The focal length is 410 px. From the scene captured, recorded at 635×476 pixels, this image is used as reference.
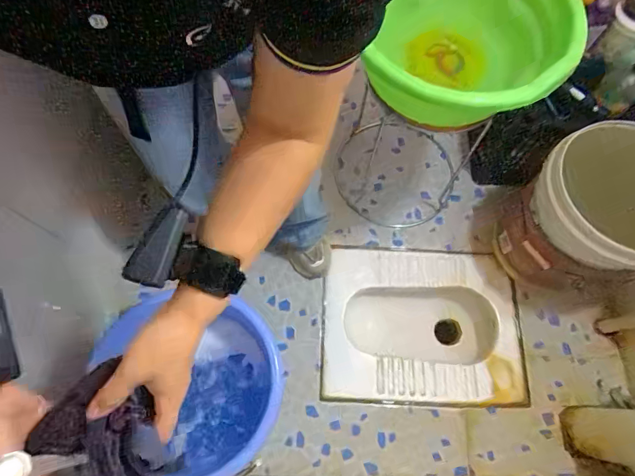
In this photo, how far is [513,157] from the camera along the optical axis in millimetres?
1147

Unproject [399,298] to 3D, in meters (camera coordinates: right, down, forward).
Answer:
(0.271, 0.200, 1.339)

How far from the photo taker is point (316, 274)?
109.7cm

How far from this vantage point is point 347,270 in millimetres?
1122

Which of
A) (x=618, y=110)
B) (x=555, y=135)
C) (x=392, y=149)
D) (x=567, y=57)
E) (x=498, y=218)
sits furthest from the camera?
(x=392, y=149)

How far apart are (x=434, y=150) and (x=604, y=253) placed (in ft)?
2.049

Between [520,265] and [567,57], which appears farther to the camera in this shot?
[520,265]

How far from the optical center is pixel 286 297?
1.083 meters

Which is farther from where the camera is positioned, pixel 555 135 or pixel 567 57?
pixel 555 135

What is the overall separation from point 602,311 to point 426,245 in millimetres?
496

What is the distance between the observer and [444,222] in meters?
1.205

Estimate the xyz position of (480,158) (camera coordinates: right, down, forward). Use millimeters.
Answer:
(491, -241, 1227)

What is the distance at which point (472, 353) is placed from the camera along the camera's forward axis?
1.190 m

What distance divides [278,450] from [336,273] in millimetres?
457

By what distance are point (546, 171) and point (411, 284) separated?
17.27 inches

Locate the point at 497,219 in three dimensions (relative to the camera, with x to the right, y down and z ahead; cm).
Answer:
(51.3, -5.1, 115.5)

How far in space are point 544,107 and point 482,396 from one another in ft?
2.520

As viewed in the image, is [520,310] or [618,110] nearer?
[618,110]

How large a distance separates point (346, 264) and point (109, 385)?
83.1cm

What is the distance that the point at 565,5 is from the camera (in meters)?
0.691

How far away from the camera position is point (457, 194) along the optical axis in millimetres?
1242

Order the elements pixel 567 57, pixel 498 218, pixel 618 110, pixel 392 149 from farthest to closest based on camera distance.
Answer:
1. pixel 392 149
2. pixel 498 218
3. pixel 618 110
4. pixel 567 57

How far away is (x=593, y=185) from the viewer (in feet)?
3.265
